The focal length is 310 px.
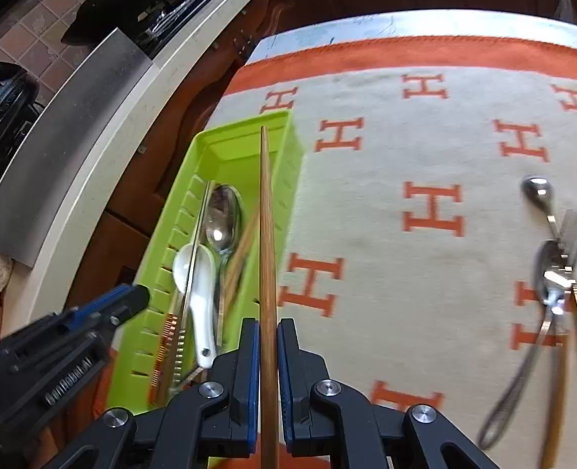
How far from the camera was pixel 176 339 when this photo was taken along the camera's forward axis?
9.98 inches

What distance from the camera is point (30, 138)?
26.2 centimetres

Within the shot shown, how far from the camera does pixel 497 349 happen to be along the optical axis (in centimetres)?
15.4

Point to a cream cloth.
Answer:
[428,150]

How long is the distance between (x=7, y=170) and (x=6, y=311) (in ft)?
0.682

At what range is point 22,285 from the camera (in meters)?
0.285

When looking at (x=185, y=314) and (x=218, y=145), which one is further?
(x=218, y=145)

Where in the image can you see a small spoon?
[541,196]

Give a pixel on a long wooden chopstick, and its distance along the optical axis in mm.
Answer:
(265, 236), 150 mm

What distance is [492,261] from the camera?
7.11 inches

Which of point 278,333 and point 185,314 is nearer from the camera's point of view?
point 278,333

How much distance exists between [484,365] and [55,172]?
469 millimetres

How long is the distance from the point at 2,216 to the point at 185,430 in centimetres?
36.3

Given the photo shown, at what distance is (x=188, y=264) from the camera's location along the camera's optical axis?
0.275 m

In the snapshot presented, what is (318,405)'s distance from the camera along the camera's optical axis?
73mm

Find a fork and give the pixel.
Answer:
(573, 231)

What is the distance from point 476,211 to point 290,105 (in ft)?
0.802

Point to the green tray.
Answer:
(247, 145)

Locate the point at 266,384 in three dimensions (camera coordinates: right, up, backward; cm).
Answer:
(-0.7, -5.1, -9.7)

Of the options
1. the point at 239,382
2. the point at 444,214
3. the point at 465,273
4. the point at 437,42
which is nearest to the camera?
the point at 239,382

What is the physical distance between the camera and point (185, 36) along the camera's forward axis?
400 mm

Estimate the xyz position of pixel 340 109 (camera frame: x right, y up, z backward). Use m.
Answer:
(0.057, 0.134, -0.309)
